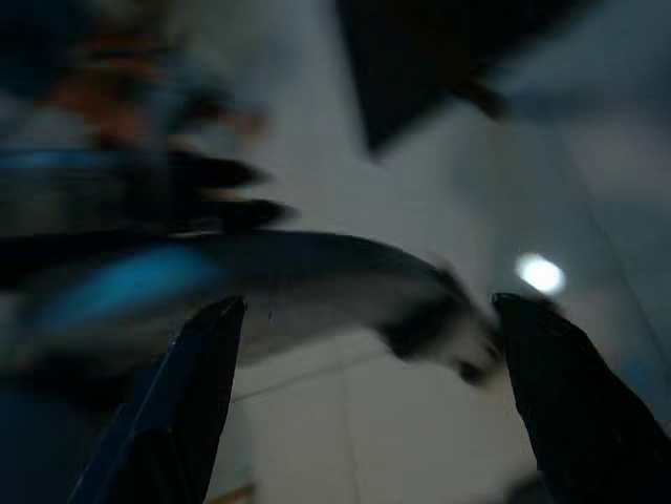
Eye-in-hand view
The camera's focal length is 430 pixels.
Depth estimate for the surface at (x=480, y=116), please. 34.0 in
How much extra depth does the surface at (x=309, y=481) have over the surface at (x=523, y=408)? 30.3 in
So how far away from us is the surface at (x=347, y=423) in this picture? 33.4 in
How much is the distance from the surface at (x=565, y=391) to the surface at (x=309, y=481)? 36.0 in
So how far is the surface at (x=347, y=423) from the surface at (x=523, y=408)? 32.3 in
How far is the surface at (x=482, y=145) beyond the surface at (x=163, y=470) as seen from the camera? 30.7 in
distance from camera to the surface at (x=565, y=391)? 3.1 in
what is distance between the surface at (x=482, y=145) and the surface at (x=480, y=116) 2.6 in
